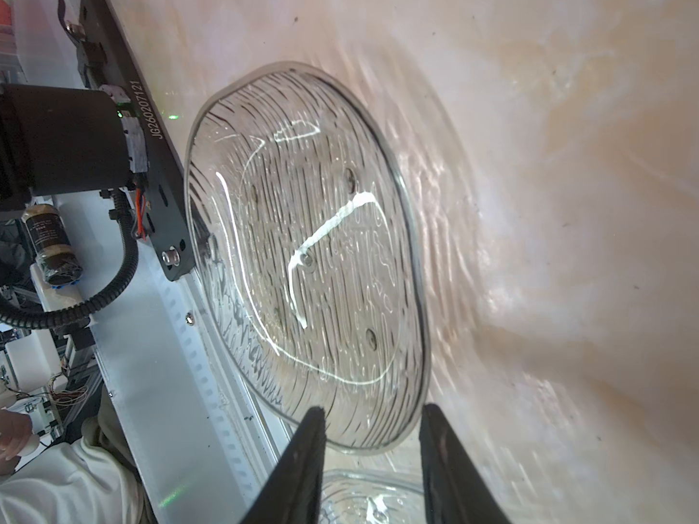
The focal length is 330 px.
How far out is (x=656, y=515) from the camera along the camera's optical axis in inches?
3.43

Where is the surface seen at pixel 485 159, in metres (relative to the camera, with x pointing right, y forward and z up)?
(0.040, 0.090, 0.028)

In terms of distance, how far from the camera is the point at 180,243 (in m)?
0.231

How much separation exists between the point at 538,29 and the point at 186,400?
0.376m

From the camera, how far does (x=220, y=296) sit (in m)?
0.215

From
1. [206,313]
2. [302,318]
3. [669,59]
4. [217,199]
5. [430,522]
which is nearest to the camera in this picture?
[669,59]

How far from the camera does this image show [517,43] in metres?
0.077

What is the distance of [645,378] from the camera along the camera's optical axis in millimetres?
80

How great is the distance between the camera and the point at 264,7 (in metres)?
0.131

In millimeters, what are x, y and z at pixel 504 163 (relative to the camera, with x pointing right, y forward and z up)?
(44, 87, 26)

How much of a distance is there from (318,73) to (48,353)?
0.947 metres

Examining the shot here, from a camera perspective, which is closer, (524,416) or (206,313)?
(524,416)

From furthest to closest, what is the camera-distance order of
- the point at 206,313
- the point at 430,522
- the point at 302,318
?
the point at 206,313 → the point at 302,318 → the point at 430,522

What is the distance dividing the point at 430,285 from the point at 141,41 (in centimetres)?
23.8

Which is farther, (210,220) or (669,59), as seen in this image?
(210,220)

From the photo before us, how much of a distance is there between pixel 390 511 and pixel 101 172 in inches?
9.88

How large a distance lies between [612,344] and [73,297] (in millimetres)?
667

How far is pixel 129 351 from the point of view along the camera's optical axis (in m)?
0.444

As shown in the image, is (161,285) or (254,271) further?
(161,285)

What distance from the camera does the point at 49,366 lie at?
768mm

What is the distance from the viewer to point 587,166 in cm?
7.5

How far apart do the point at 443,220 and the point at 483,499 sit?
69 mm

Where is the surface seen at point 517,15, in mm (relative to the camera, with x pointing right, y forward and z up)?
(43, 75, 59)
